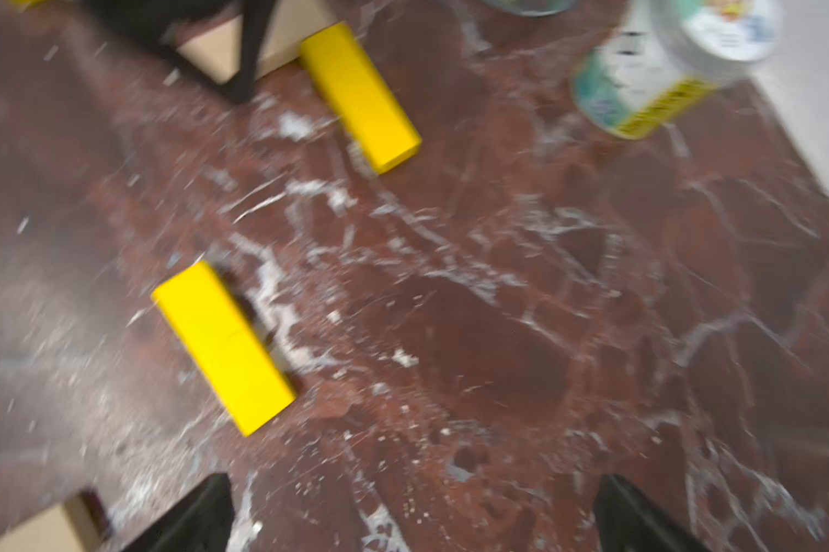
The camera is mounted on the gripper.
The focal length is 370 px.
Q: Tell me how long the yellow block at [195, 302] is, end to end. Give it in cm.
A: 9.0
